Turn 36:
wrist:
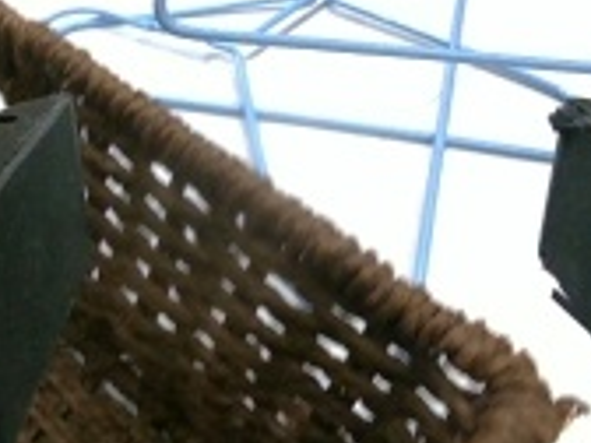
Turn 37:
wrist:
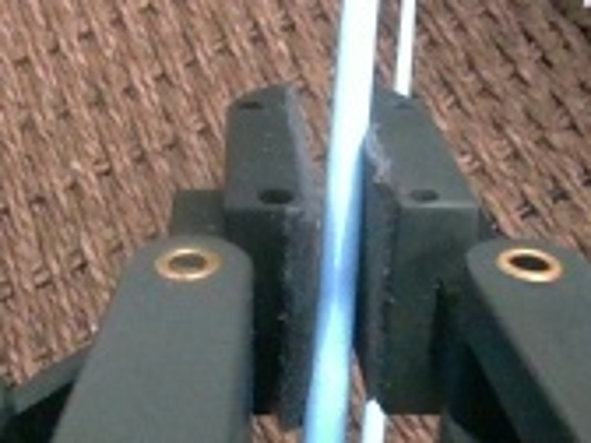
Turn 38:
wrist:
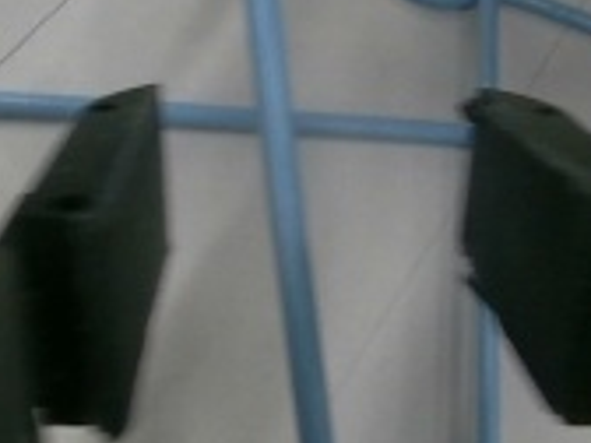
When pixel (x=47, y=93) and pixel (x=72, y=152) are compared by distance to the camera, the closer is pixel (x=72, y=152).
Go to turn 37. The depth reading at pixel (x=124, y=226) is 222 mm.
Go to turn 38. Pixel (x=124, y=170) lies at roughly 88 mm from the camera.
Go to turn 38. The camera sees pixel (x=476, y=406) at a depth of 150 mm.
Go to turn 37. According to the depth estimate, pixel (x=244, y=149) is 100 mm from the camera.
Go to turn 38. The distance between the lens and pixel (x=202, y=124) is 156 mm.
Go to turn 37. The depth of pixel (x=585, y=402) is 61 mm.
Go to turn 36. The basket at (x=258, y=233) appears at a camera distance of 155 mm.
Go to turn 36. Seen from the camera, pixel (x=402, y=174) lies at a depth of 332 mm.
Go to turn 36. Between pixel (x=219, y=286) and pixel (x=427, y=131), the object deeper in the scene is pixel (x=427, y=131).
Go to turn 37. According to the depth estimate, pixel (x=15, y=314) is 208 mm from the camera.
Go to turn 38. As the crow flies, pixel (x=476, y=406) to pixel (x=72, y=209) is 98 mm.
